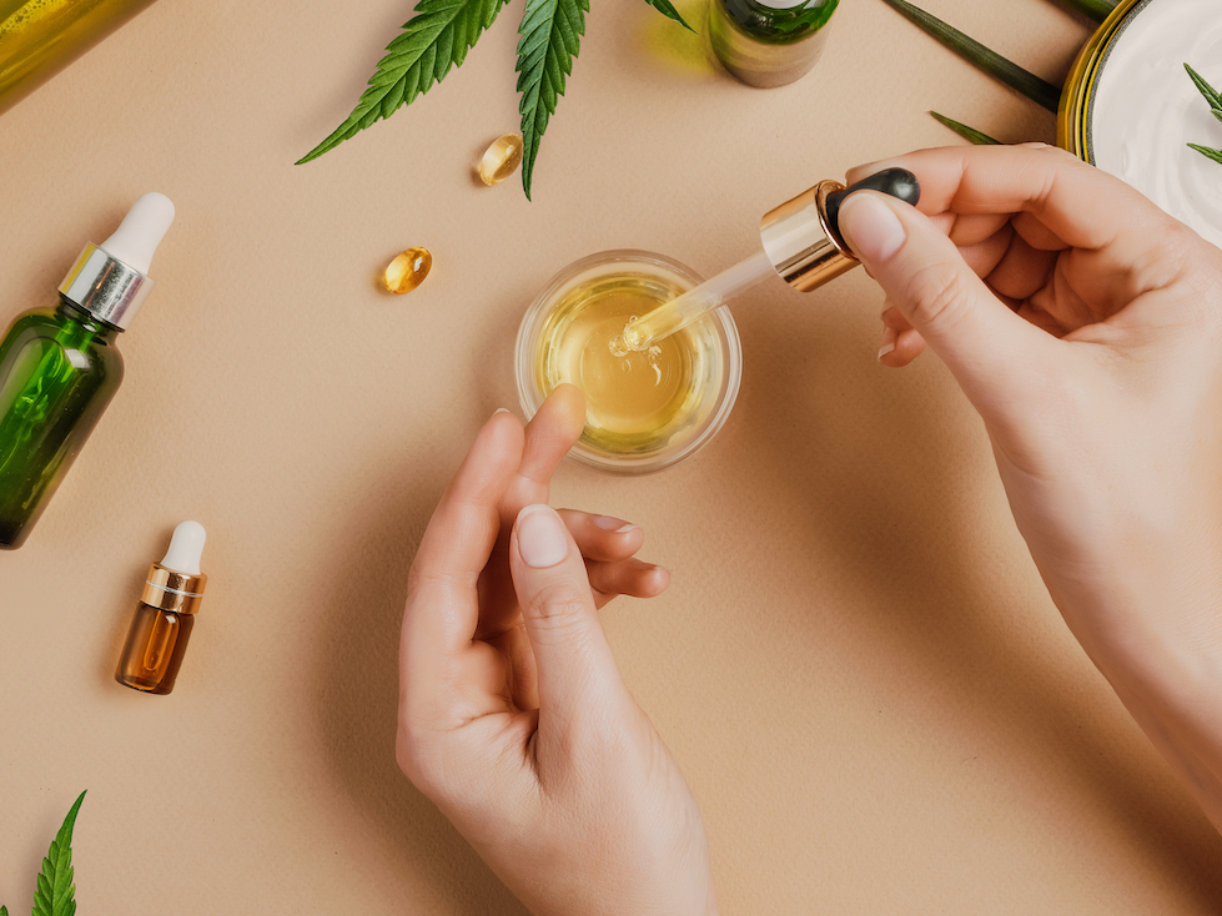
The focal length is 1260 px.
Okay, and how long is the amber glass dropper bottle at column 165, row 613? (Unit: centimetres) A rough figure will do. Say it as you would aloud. Four centimetres
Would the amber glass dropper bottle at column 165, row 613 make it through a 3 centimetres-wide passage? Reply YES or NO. YES
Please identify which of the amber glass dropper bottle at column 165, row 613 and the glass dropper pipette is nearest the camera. The glass dropper pipette
